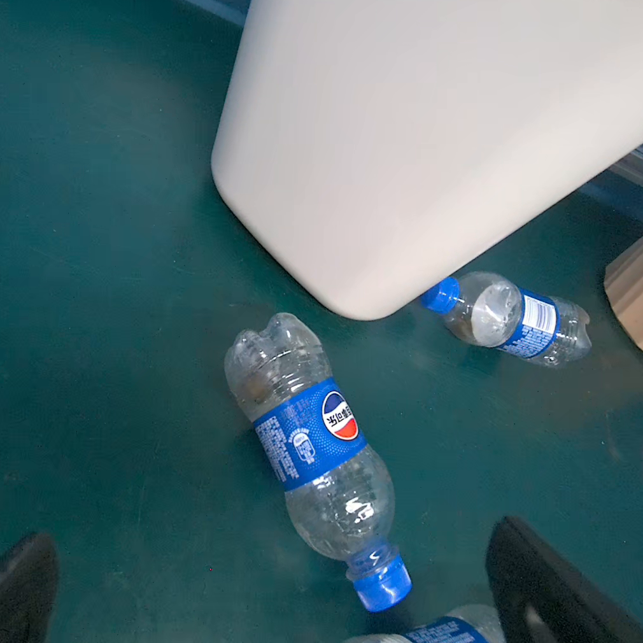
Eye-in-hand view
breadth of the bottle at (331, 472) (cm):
5.1
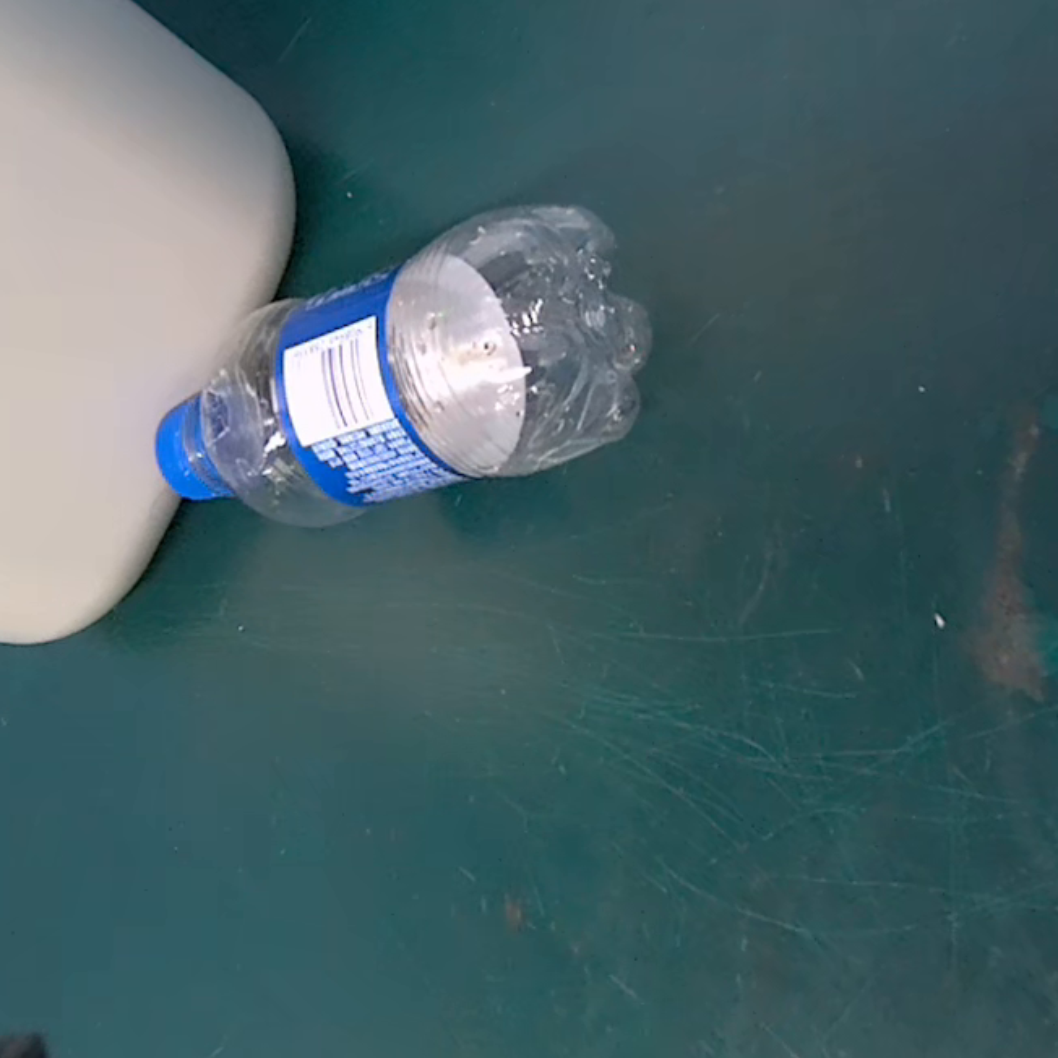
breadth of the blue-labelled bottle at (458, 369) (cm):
5.2
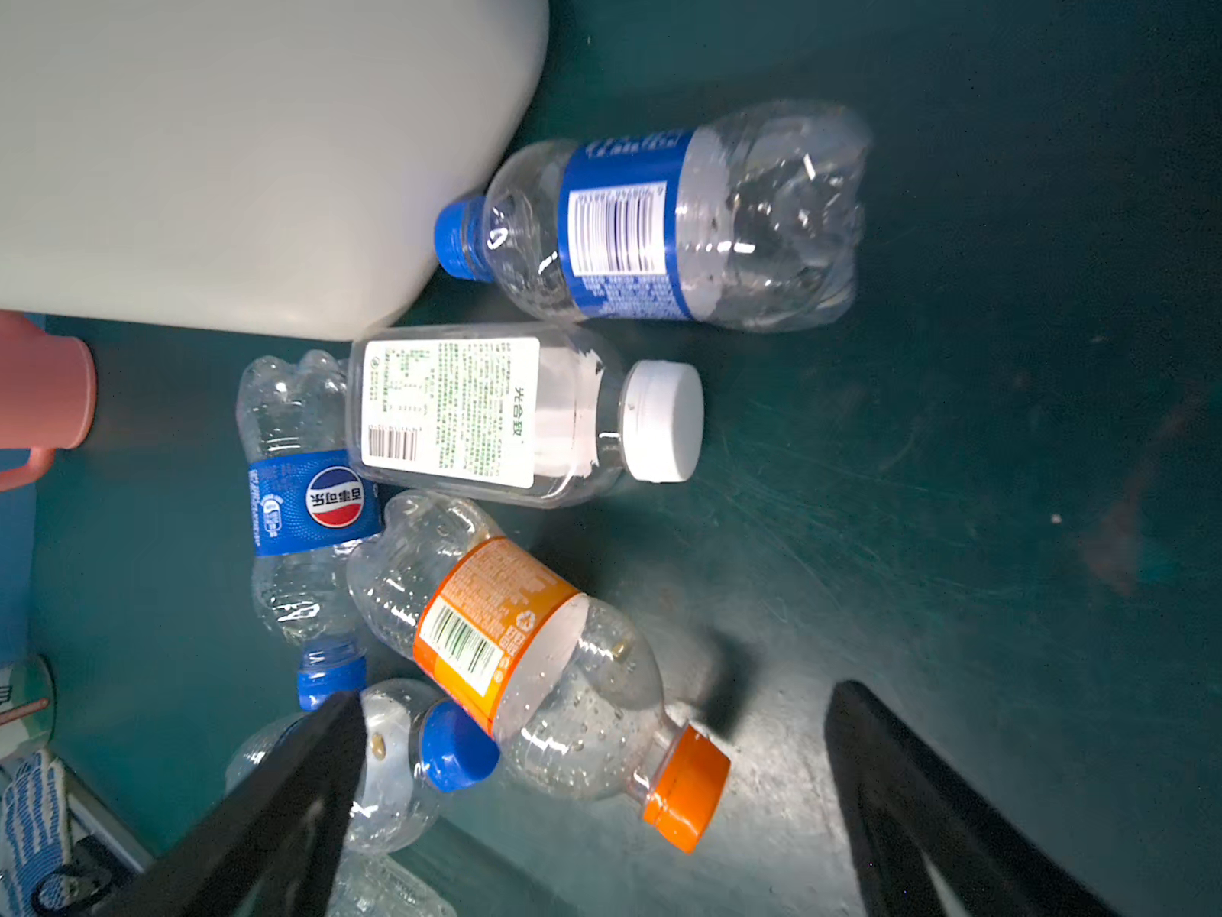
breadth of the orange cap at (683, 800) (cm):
1.8
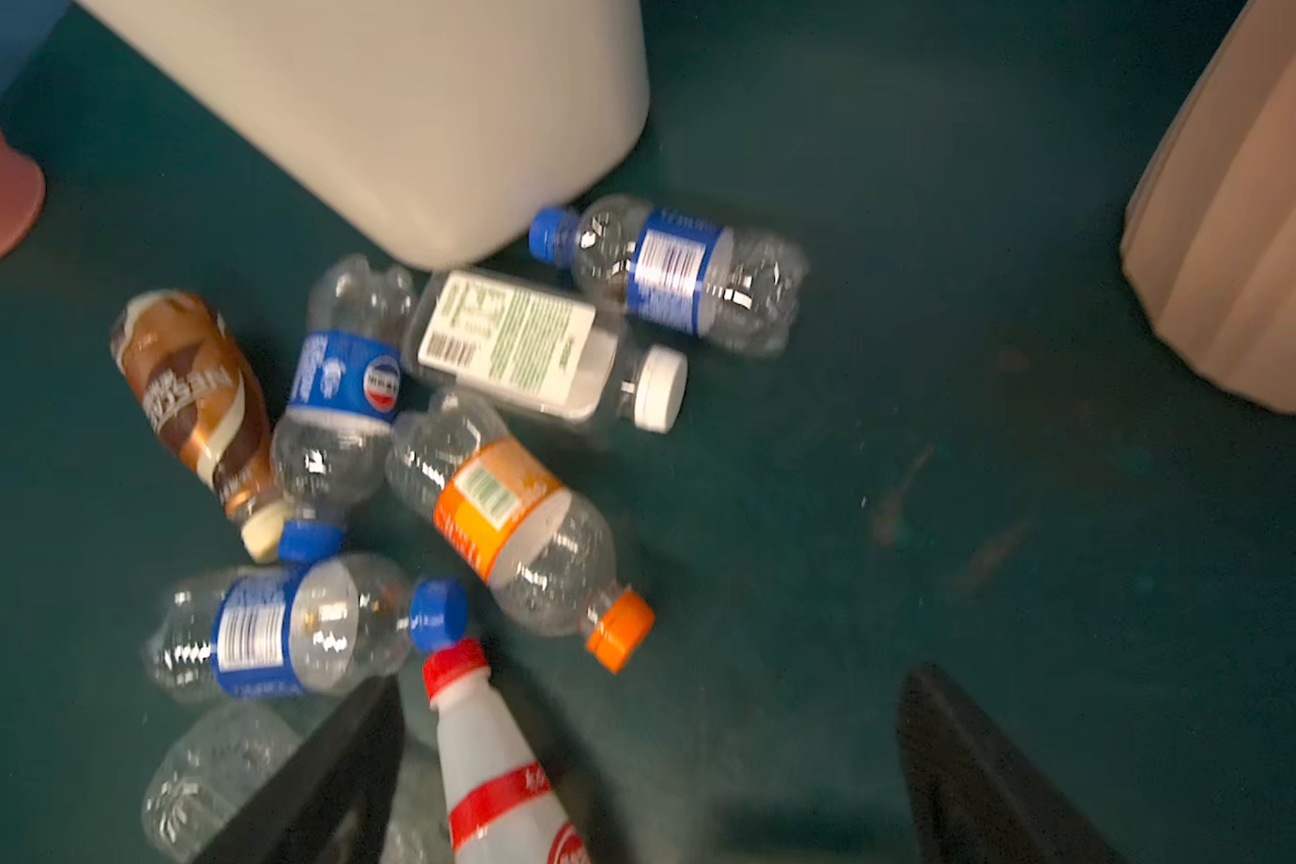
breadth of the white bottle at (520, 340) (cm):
6.6
